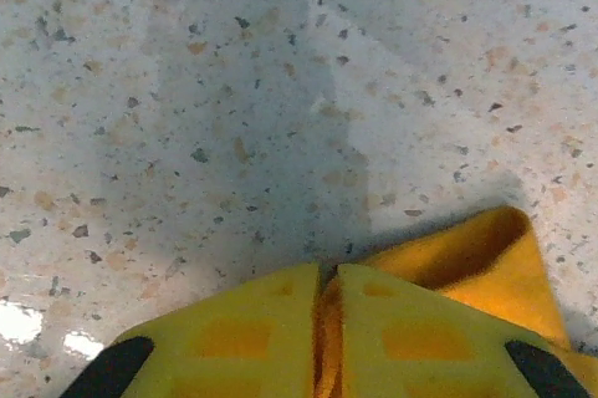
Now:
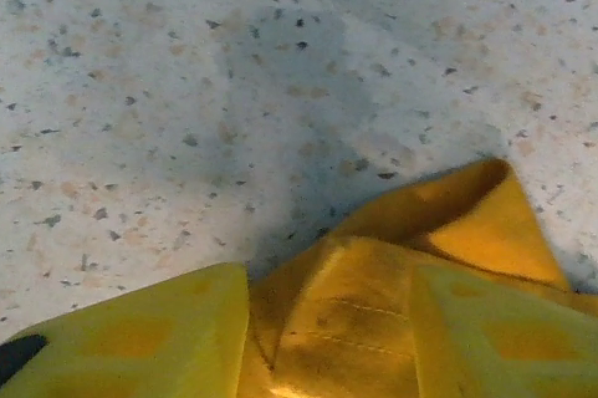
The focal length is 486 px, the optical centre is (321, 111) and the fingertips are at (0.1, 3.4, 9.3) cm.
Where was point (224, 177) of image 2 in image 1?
[234, 200]
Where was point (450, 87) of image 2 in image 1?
[494, 123]
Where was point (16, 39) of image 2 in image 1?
out of view
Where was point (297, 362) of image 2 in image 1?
out of view
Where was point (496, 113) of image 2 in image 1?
[535, 156]
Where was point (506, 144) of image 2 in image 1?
[540, 189]
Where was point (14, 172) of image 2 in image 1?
out of view
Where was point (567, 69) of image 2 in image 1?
out of view
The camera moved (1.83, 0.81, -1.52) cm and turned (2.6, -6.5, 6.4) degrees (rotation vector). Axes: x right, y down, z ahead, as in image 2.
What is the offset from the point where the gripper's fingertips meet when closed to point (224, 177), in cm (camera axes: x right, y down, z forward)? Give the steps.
Match in image 1: (234, 200)
Lens distortion: small
Without the rotation = (234, 200) rotated by (-2.6, 6.5, -6.4) degrees = (301, 228)
Shift in x = 301 - 224 = 77 px
Pixels from centre = 301 - 321 = -20 px
Depth = (focal length * move right - pixels from centre * move ahead) / shift = (486 * 1.83 - (-20) * (-1.52)) / 77 = (889.38 - 30.4) / 77 = 858.98 / 77 = 11.2 cm
Right of the camera = (x - centre x) * depth / focal length = (224 - 321) * 11.2 / 486 = -2.2 cm
Down from the camera = (y - centre y) * depth / focal length = (177 - 111) * 11.2 / 486 = 1.5 cm
From the fingertips = (right, down, depth) - fingertips = (-2.2, 1.5, 11.2) - (0.1, 3.4, 9.3) = (-2.3, -1.9, 1.9) cm
Would the fingertips close on that exact spot? no
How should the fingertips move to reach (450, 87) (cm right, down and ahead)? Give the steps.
Match in image 1: (494, 123)
Lens distortion: small
Without the rotation = (494, 123) rotated by (-2.6, 6.5, -6.4) degrees = (561, 123)
Shift in x = 561 - 450 = 111 px
Pixels from centre = 561 - 321 = 240 px
Depth = (focal length * move right - pixels from centre * move ahead) / shift = (486 * 1.83 - 240 * (-1.52)) / 111 = (889.38 - (-364.8)) / 111 = 1254.18 / 111 = 11.3 cm
Right of the camera = (x - centre x) * depth / focal length = (450 - 321) * 11.3 / 486 = 3.0 cm
Down from the camera = (y - centre y) * depth / focal length = (87 - 111) * 11.3 / 486 = -0.6 cm
From the fingertips = (right, down, depth) - fingertips = (3.0, -0.6, 11.3) - (0.1, 3.4, 9.3) = (2.9, -4.0, 2.0) cm
Would the fingertips close on that exact spot? no
